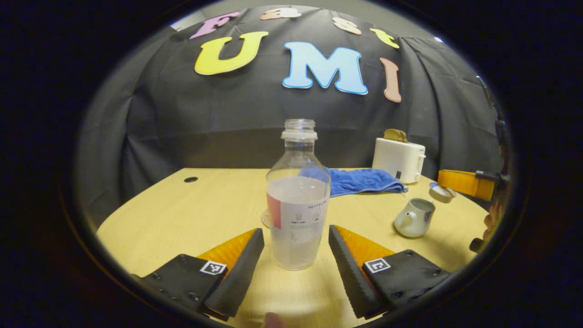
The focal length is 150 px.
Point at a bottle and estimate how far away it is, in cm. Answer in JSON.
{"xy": [298, 176], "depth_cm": 11.4}
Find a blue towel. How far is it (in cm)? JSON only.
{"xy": [369, 180], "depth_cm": 43.2}
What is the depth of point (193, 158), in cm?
53.9
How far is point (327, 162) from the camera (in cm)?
63.2
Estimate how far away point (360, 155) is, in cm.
63.9
